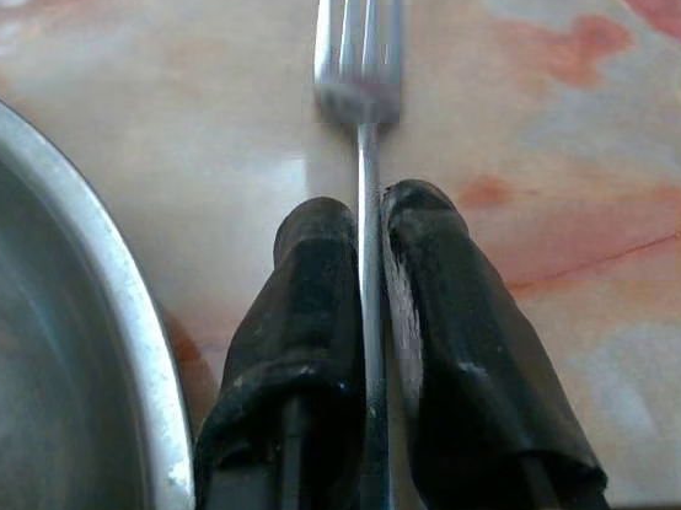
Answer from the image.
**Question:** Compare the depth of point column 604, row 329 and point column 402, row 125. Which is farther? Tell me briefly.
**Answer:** Point column 402, row 125 is further away.

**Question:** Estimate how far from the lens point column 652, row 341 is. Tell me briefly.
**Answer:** It's 10.2 centimeters away.

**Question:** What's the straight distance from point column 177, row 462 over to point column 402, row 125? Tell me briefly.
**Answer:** Straight line: 9.4 centimeters.

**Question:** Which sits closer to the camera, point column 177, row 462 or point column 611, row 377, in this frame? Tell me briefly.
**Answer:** Point column 177, row 462 is nearer.

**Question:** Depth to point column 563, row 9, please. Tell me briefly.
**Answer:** 15.8 centimeters or so.

